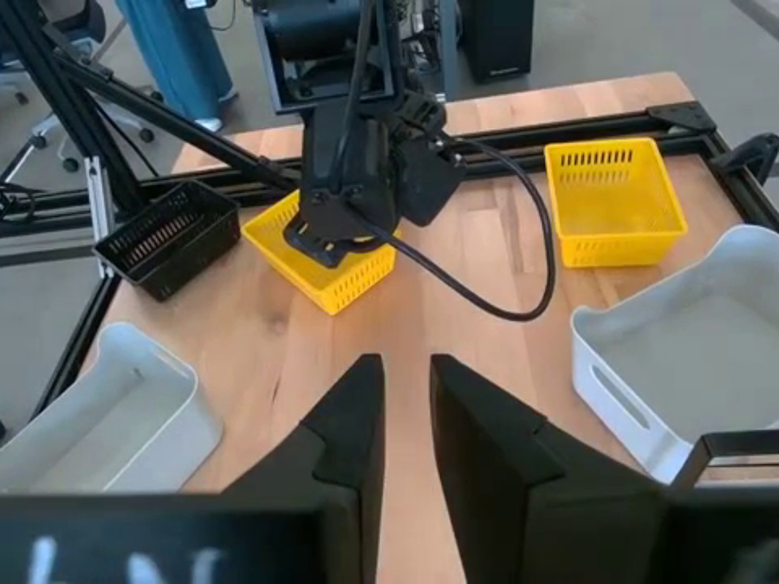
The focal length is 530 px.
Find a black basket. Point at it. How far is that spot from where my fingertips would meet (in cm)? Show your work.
Where the fingertips would meet: at (410, 381), depth ~ 10.9 cm
Black basket: at (180, 221), depth ~ 69.1 cm
Forward = object depth - fingertip depth = 69.1 - 10.9 = 58.2 cm
Right of the fingertips ~ -24.5 cm
Down from the fingertips ~ -11.1 cm
Total distance = sqrt(forward**2 + right**2 + down**2) = sqrt(58.2**2 + (-24.5)**2 + (-11.1)**2) = 64.1 cm
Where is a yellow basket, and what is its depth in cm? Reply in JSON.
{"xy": [607, 240], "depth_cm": 50.2}
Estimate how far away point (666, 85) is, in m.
0.722
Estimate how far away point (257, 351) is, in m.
0.545
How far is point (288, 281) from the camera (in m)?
0.603
